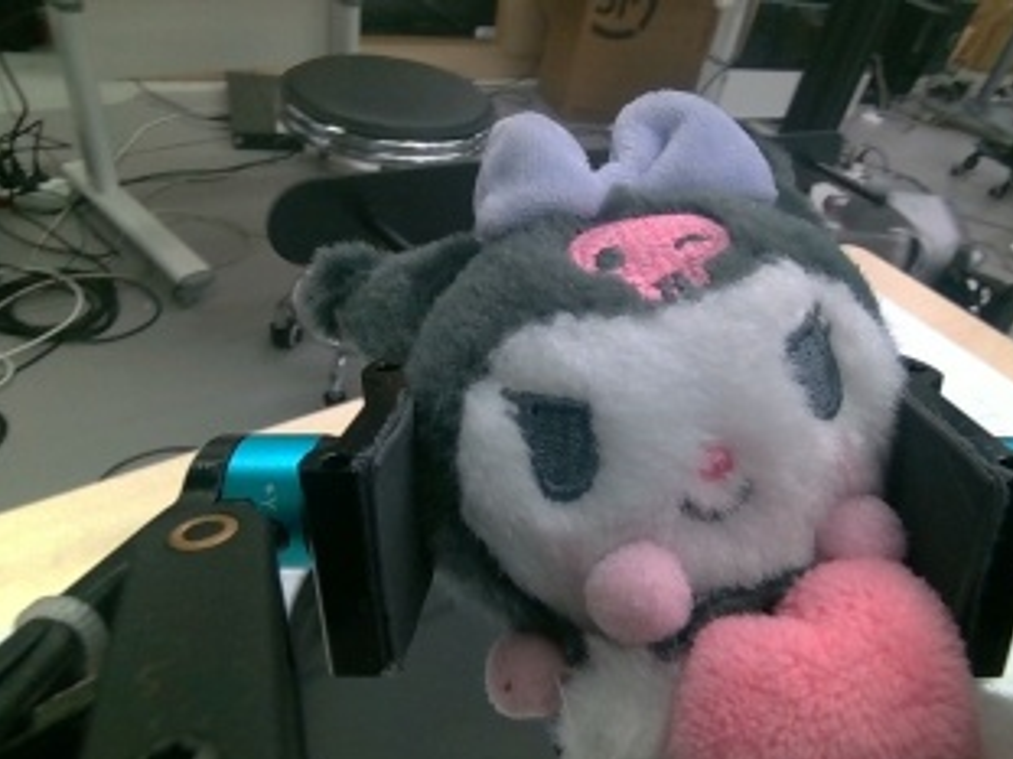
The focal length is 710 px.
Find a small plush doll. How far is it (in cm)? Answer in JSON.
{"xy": [640, 340], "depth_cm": 8.6}
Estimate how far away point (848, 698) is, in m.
0.070
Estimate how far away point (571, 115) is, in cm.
238.1
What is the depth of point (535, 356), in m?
0.088
